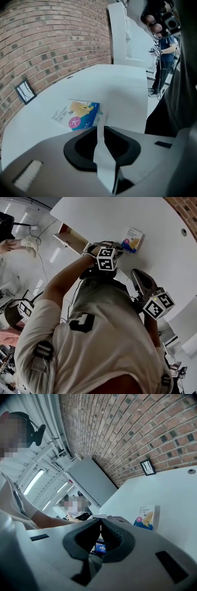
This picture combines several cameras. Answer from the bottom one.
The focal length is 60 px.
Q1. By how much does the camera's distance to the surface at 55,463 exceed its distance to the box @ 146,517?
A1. ~1629mm.

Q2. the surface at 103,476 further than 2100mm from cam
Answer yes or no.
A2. No.

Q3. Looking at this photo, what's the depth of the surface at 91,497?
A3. ~1047mm.

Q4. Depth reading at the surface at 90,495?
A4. ~1039mm.

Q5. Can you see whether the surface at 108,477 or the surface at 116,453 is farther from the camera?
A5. The surface at 108,477.

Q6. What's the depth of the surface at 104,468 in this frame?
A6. ~1086mm.

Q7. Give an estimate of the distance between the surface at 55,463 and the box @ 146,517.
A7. ~2779mm.

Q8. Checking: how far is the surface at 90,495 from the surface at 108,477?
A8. ~563mm.

